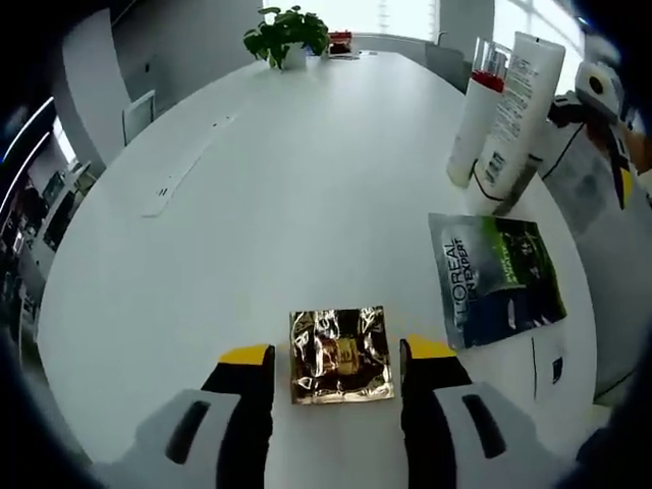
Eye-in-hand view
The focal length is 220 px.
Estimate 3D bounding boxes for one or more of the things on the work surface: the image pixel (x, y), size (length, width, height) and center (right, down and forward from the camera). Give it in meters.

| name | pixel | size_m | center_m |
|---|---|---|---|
| gold foil packet | [337, 356] | [0.057, 0.057, 0.019] | [0.008, 0.068, 0.116] |

